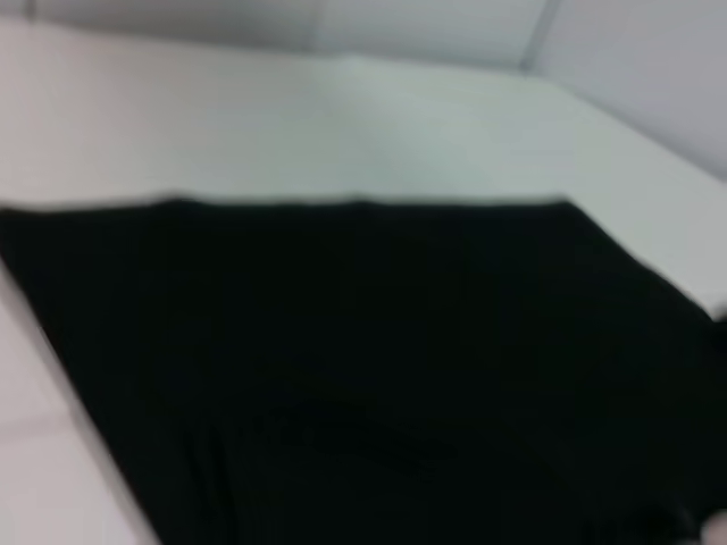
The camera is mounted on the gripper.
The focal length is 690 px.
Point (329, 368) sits 0.394 m from the camera.
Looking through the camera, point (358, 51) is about 0.959 m away.
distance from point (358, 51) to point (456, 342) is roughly 0.625 m
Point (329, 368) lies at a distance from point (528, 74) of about 0.872 m.
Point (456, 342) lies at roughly 0.447 m from the camera.
